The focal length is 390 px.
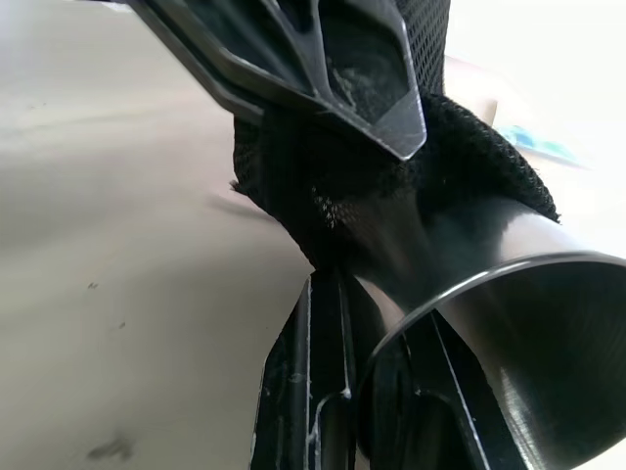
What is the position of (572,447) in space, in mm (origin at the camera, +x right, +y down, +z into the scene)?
(54, 43, 78)

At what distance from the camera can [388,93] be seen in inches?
2.40

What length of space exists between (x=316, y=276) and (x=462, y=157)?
36 millimetres

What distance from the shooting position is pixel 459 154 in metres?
0.07

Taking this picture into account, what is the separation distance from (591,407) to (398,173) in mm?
62

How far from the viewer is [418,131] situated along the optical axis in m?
0.06

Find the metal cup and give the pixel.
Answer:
(519, 323)

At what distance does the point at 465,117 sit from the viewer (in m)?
0.07

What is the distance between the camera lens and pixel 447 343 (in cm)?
6.5

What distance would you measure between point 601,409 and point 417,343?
0.04m

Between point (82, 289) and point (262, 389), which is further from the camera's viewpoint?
point (82, 289)

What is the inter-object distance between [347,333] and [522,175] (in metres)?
0.04

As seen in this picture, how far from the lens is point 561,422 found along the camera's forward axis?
8.0 cm

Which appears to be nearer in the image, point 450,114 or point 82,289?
point 450,114

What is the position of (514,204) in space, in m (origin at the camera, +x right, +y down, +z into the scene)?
(0.038, -0.006, 0.070)

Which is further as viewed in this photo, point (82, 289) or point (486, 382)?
point (82, 289)

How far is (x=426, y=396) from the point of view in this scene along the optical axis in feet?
0.19

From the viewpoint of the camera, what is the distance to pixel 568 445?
0.08 meters
